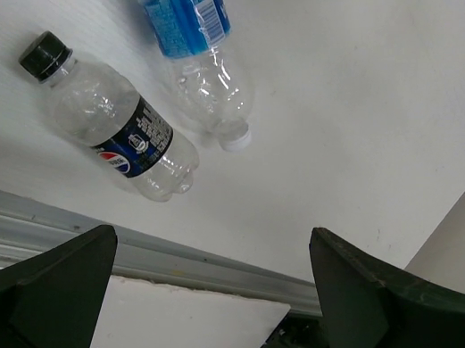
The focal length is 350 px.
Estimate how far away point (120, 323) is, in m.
0.421
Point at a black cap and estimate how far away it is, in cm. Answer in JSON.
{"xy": [44, 55], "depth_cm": 22.3}
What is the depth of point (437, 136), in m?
0.605
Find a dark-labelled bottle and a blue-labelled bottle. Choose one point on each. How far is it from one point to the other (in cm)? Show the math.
Dark-labelled bottle: pixel (110, 120), depth ≈ 25.0 cm
Blue-labelled bottle: pixel (195, 39), depth ≈ 24.5 cm
Offset in the image plane ≈ 8.2 cm
Depth offset = 25.0 - 24.5 = 0.5 cm
Distance = sqrt(offset in the image plane^2 + depth offset^2) = sqrt(8.2^2 + 0.5^2) = 8.2 cm
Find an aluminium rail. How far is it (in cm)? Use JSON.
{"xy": [168, 253], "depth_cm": 41.4}
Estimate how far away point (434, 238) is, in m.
0.865
